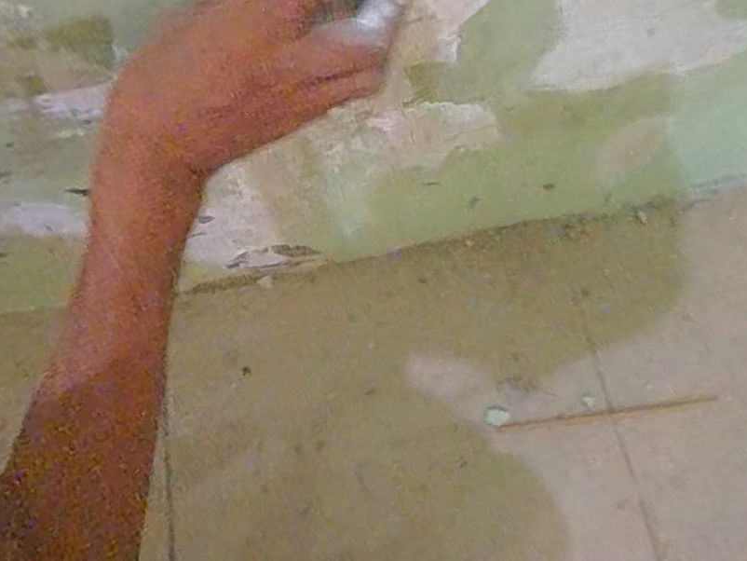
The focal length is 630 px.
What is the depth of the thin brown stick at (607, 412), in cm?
55.5
